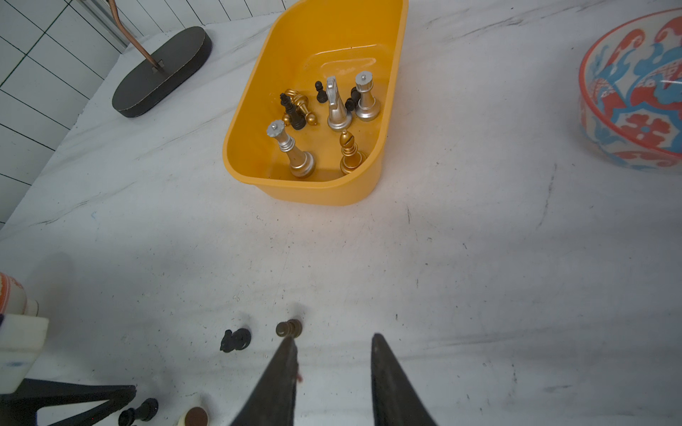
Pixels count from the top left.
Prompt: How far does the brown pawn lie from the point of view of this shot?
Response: 20.2 centimetres, roughly.

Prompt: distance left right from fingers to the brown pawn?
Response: It comes to 3.7 centimetres to the left.

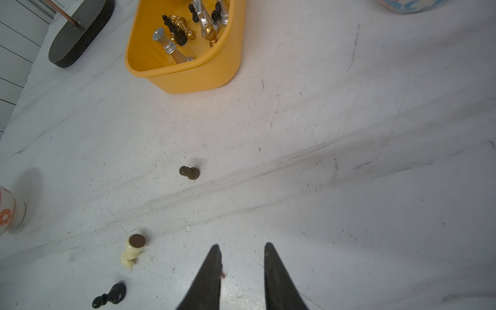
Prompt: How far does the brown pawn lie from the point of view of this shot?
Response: 21.7 centimetres, roughly.

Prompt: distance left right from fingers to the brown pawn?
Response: It comes to 6.6 centimetres to the left.

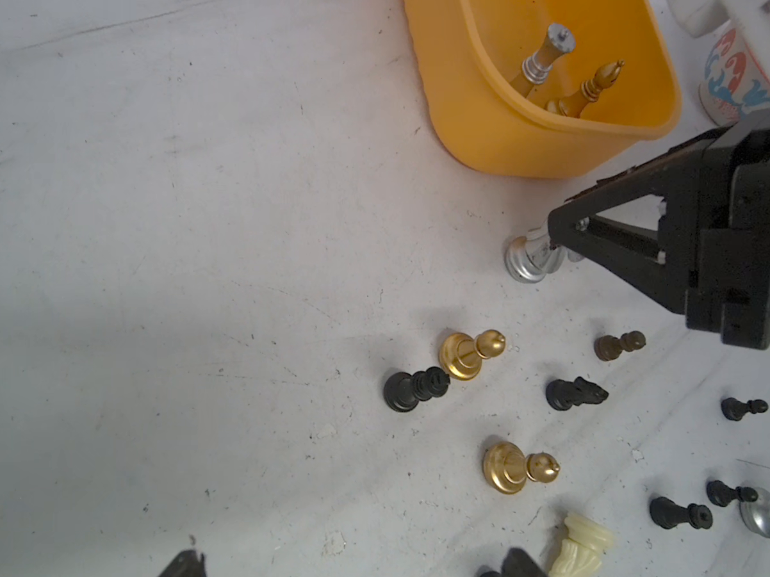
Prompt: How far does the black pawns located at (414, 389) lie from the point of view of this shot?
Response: 20.0 centimetres, roughly.

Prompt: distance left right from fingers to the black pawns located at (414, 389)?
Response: It comes to 3.3 centimetres to the right.

